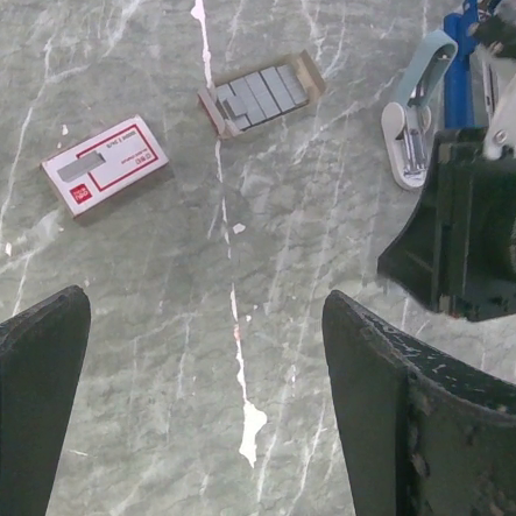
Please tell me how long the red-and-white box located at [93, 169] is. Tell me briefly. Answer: 2.7 inches end to end.
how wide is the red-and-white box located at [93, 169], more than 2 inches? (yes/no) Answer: no
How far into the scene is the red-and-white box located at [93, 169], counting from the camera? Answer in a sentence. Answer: The depth is 12.0 inches.
